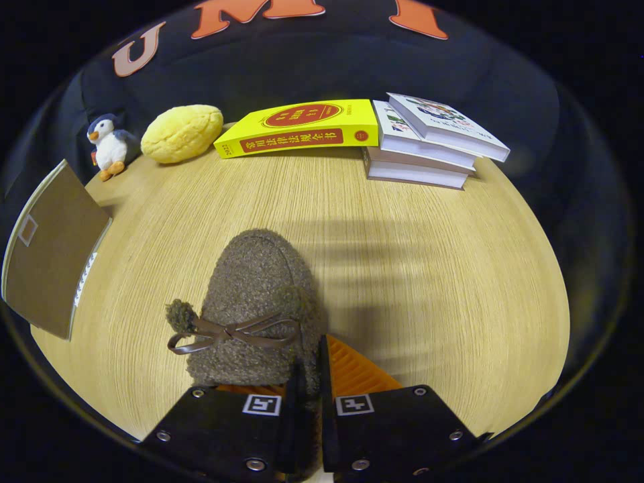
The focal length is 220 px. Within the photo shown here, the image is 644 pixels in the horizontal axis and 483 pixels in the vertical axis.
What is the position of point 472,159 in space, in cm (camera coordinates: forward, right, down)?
(23.1, 20.9, -13.2)

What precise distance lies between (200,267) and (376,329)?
18.0 centimetres

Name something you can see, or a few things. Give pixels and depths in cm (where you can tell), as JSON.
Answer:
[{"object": "penguin toy", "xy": [108, 146]}, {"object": "yellow bun-shaped cushion", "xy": [182, 133], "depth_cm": 27.5}, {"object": "fuzzy brown shoe", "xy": [255, 302]}, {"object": "wooden table", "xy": [425, 282], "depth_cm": 18.0}, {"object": "brown notebook", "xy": [53, 251]}, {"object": "yellow book", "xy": [302, 127], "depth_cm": 26.5}]

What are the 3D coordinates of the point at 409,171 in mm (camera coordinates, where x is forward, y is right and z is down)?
(259, 115, -105)

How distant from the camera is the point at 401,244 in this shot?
206 mm

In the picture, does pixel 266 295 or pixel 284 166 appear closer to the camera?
pixel 266 295

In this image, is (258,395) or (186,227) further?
(186,227)

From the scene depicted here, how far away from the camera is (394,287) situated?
179 mm

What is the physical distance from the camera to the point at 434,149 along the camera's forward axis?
9.33 inches

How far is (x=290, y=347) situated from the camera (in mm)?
105

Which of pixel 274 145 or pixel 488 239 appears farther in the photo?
pixel 274 145

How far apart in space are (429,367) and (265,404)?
14.0 centimetres

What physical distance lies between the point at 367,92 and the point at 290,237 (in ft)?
1.486

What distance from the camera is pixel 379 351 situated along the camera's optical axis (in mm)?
147

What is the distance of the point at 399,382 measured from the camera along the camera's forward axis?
131 mm

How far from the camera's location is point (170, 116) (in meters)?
0.254

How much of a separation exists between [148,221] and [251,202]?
0.545 feet

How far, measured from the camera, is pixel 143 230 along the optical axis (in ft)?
0.772
